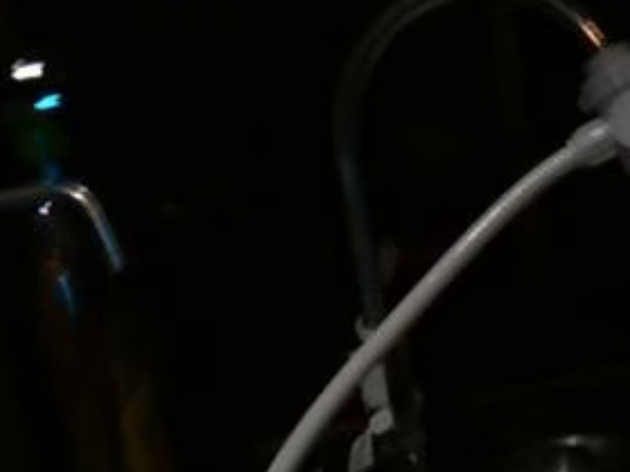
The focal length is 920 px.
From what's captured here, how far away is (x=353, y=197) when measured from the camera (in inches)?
20.12

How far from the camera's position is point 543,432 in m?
0.574

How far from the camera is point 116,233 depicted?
38.2cm

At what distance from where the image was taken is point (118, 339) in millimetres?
499

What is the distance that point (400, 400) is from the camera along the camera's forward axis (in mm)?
492

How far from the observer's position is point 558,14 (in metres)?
0.450

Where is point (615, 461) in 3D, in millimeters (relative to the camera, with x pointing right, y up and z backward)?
(187, -140, -539)

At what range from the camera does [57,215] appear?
49.8cm

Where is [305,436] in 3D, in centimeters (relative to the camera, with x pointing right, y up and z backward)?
(-0.3, -8.9, -40.4)

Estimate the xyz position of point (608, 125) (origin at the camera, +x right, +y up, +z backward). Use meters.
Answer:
(0.136, 0.052, -0.414)

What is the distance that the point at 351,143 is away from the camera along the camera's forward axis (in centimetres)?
50.7

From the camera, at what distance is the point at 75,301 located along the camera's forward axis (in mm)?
492
